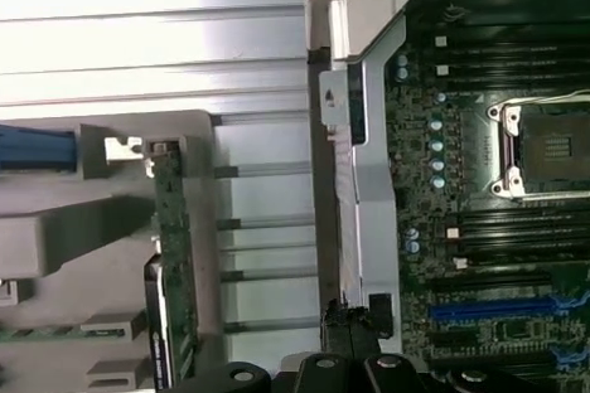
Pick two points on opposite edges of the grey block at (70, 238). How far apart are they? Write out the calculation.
Actual size: about 2.8 cm
Edge pixels: (65, 205), (74, 257)
Apparent size = sqrt((74 - 65)^2 + (257 - 205)^2) = 53 px
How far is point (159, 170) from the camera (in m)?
0.296
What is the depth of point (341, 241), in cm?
33.0
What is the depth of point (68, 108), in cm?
37.2
